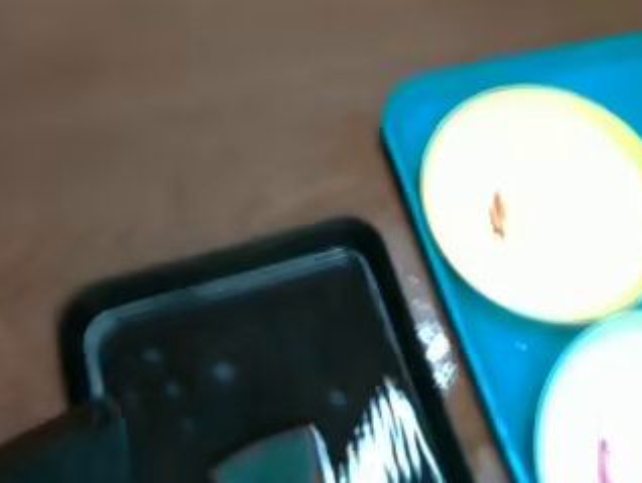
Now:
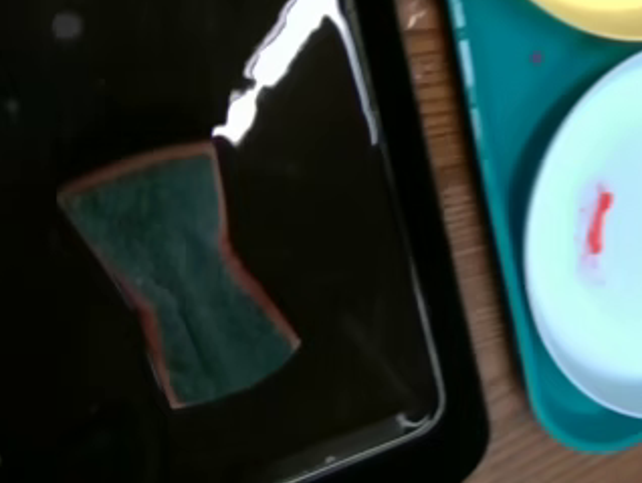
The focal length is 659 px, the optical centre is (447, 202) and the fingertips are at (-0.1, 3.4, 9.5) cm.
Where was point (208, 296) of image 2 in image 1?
out of view
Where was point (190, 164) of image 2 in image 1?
[298, 438]
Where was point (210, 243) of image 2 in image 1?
out of view
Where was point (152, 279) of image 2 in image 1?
out of view
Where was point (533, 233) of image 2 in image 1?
[544, 462]
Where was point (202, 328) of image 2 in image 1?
out of view
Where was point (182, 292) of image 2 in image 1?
out of view
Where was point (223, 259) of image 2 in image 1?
out of view
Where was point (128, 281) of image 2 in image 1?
out of view
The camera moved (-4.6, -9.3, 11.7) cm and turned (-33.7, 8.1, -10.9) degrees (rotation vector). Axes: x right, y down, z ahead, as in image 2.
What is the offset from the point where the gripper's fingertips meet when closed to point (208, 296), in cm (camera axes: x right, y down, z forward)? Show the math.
Match in image 1: out of view, so can't triangulate
Estimated depth ≈ 23.9 cm
Right of the camera = (x - centre x) × depth / focal length = (208 - 447) × 23.9 / 659 = -8.7 cm
Down from the camera = (y - centre y) × depth / focal length = (296 - 202) × 23.9 / 659 = 3.4 cm
From the fingertips = (right, down, depth) - fingertips = (-8.7, 3.4, 23.9) - (-0.1, 3.4, 9.5) = (-8.6, 0.0, 14.4) cm
Would closing now pinch that exact spot? no
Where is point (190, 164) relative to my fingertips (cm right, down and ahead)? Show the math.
Match in image 1: (298, 438)
Lens distortion: small
Without the rotation = (298, 438) rotated by (33.7, -8.1, 10.9) degrees = (192, -2)
Parallax in y = -2 - 164 = -166 px
Pixels from centre = -2 - 202 = -204 px
Depth = (focal length × move down - pixels from centre × move ahead) / parallax = (659 × (-9.3) - (-204) × 11.7) / (-166) = (-6128.7 - (-2386.8)) / (-166) = -3741.9 / (-166) = 22.5 cm
Right of the camera = (x - centre x) × depth / focal length = (190 - 447) × 22.5 / 659 = -8.8 cm
Down from the camera = (y - centre y) × depth / focal length = (164 - 202) × 22.5 / 659 = -1.3 cm
From the fingertips = (right, down, depth) - fingertips = (-8.8, -1.3, 22.5) - (-0.1, 3.4, 9.5) = (-8.7, -4.7, 13.0) cm
Would closing now pinch that exact spot? no
